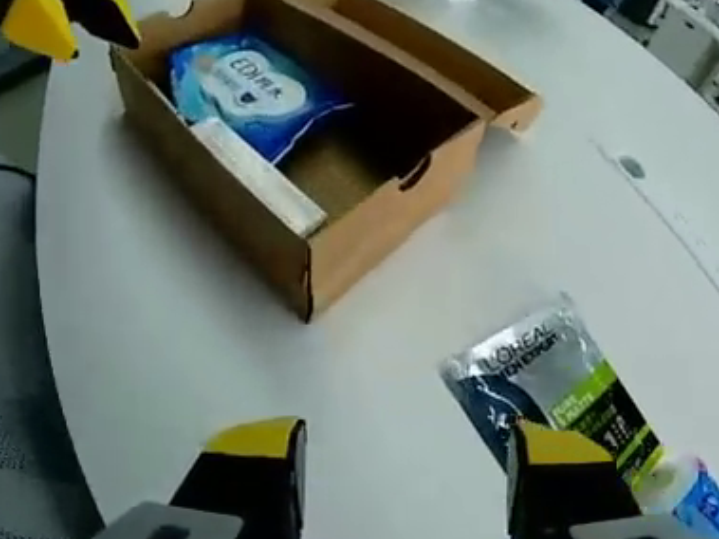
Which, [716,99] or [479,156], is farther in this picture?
[716,99]

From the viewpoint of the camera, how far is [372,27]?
411 mm

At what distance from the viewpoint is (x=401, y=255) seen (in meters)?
0.284

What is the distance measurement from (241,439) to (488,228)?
10.38 inches

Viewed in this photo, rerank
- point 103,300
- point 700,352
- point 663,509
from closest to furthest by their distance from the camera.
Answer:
point 663,509 → point 103,300 → point 700,352

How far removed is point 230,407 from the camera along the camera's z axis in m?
0.216

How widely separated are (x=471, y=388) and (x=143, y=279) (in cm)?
22.6

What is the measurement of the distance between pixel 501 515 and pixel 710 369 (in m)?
0.254

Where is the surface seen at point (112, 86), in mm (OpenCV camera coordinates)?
(-278, -190, 346)

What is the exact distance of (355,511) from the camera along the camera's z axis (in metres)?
0.194

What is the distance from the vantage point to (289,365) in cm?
23.4

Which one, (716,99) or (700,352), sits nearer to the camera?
(700,352)

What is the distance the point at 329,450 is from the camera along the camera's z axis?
21.0cm

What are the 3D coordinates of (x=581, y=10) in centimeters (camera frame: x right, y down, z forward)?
(54.6, -65.0, 73.9)

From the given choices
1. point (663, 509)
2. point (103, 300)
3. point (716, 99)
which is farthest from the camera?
point (716, 99)

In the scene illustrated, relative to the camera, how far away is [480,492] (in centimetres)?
20.4

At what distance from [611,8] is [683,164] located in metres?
3.956

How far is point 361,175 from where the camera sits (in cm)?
31.2

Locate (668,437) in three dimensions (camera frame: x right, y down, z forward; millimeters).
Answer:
(235, 140, 225)

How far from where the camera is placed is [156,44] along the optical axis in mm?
299

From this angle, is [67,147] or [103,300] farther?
[67,147]

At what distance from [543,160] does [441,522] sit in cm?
34.1

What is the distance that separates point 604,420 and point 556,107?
1.251 ft
